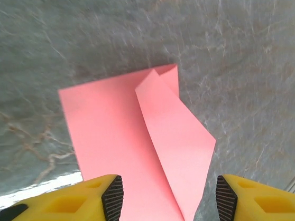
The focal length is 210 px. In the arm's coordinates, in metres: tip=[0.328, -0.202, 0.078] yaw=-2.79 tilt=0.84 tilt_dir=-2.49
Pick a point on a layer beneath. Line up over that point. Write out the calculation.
Layer beneath: at (131, 138)
Where the gripper would land: (97, 144)
Gap right in the picture: about 0.027 m
Gap up in the picture: about -0.004 m
Picture right, in the arm's axes = (cos(yaw), sin(yaw)) = (cos(-2.79), sin(-2.79)) = (-0.939, -0.344)
Picture up, in the arm's axes = (-sin(yaw), cos(yaw)) = (0.344, -0.939)
Move = gap right * picture right + gap up * picture up = 0.027 * (-0.939, -0.344) + (-0.004) * (0.344, -0.939) = (-0.027, -0.006) m
Target = tip + move = (0.328, -0.202) + (-0.027, -0.006) = (0.301, -0.208) m
Length of the move = sqrt((-0.027)^2 + (-0.006)^2) = 0.028 m
Lined up before the move (within 0.02 m)? 0.028 >= 0.02, so no
